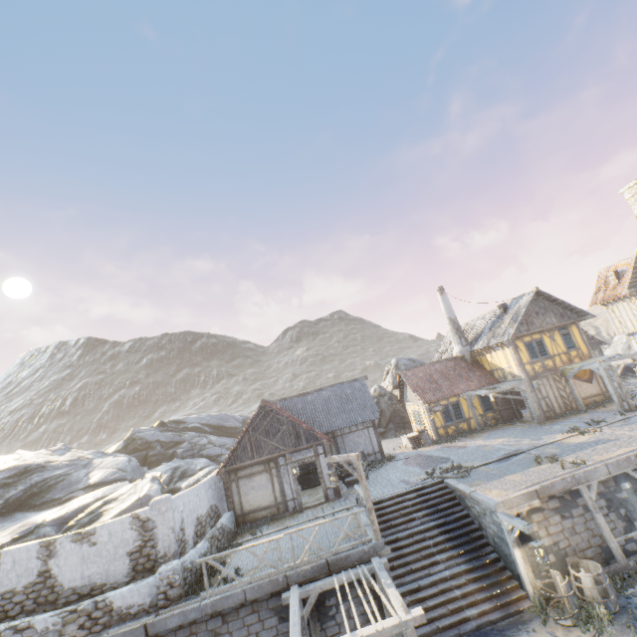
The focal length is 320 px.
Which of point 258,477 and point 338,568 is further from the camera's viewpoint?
point 258,477

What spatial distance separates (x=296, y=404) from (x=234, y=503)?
8.74m

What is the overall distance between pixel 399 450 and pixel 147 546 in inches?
713

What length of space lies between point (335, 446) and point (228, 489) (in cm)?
844

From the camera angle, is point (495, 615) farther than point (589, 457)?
No

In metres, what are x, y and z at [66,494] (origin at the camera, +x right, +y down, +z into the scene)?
(-16.23, 11.30, 20.48)

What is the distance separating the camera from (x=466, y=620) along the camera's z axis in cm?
1088

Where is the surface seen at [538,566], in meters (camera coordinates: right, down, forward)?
(7.84, 8.83, 11.32)

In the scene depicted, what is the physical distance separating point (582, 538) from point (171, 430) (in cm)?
3410

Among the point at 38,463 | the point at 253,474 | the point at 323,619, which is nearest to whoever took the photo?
the point at 323,619

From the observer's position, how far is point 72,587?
11242mm

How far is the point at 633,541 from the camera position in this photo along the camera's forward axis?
462 inches

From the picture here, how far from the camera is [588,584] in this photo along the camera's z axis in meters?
10.2

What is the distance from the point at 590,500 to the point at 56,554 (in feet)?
65.3

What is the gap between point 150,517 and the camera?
472 inches

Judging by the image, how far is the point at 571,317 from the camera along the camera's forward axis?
77.4ft

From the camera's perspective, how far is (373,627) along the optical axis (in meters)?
7.78

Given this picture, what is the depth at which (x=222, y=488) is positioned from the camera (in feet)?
55.8

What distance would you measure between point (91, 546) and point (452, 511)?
1454 cm

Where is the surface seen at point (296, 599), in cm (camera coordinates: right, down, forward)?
(-67, 845, 957)

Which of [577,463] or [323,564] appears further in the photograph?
[577,463]

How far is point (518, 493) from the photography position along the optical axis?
1218 cm

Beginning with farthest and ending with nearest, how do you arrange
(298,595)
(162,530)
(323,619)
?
(162,530) > (323,619) > (298,595)
